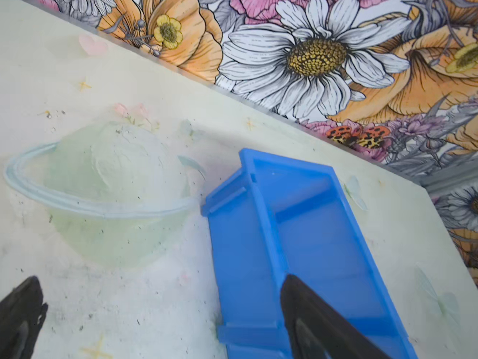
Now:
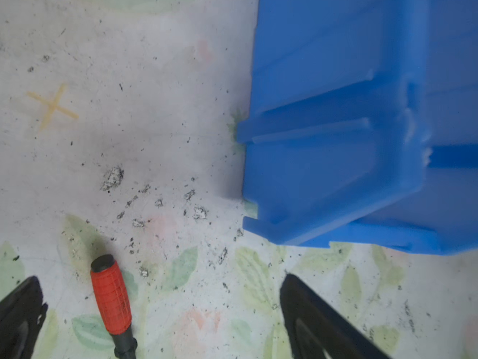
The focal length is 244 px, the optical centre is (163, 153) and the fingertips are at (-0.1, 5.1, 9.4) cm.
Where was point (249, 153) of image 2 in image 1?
[228, 350]
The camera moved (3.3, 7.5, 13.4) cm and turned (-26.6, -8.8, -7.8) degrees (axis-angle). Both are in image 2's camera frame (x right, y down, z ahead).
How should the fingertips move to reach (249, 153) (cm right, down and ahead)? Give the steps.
Same point in image 1: (228, 350)
Lens distortion: small, but non-square pixels can throw off triangulation
Depth ~ 18.8 cm
Right of the camera = (x - centre x) * depth / focal length = (249 - 163) * 18.8 / 244 = 6.6 cm
Down from the camera = (y - centre y) * depth / focal length = (153 - 153) * 18.8 / 244 = 0.0 cm
Offset = (right, down, depth) - fingertips = (6.6, 0.0, 18.8) - (-0.1, 5.1, 9.4) = (6.7, -5.1, 9.4) cm
Between the fingers? no
